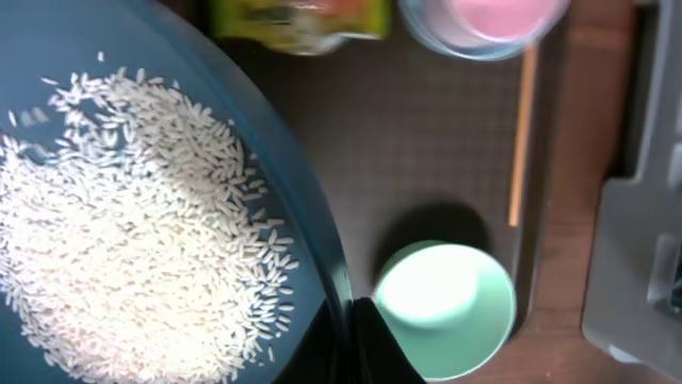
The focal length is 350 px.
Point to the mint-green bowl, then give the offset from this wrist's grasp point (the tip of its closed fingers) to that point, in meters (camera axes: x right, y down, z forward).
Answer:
[442, 309], offset (0.094, 0.076, 0.227)

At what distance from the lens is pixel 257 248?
11.7 cm

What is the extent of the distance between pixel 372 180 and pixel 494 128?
0.115 m

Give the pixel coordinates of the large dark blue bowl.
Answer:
(276, 149)

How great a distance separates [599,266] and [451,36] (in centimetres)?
25.4

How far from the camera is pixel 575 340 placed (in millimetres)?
344

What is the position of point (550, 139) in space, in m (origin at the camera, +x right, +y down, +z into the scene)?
(0.183, -0.047, 0.303)

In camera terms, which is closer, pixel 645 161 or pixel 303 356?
pixel 303 356

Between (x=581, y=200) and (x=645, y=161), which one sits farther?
(x=581, y=200)

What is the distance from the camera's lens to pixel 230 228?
0.119 meters

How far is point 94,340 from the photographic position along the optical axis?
0.460ft

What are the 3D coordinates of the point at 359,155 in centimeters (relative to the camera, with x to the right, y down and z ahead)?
(1.4, -3.2, 29.5)

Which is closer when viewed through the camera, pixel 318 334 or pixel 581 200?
pixel 318 334

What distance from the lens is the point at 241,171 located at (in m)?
0.109

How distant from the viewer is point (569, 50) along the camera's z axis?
0.959 ft

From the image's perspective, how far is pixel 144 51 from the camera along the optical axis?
0.100 m

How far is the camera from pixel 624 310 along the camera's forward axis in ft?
0.964

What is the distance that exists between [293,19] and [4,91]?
19.1 cm

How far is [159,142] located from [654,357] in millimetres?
372
